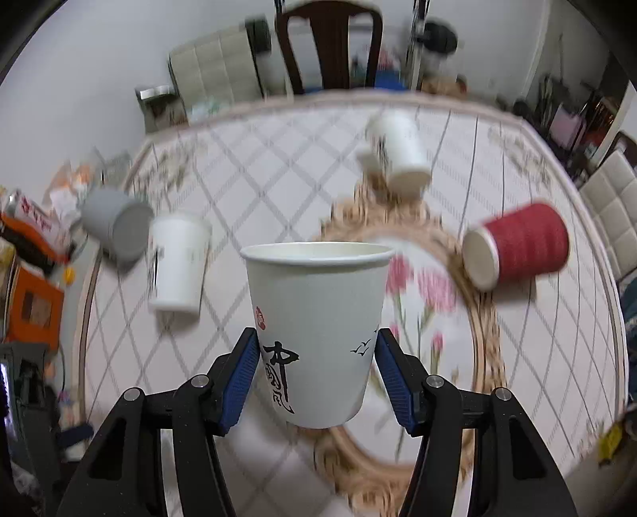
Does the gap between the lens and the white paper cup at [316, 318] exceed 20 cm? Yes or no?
no
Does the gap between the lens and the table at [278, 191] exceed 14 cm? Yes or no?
yes
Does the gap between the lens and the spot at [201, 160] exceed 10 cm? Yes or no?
yes
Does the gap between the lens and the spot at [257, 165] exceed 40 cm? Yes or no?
no
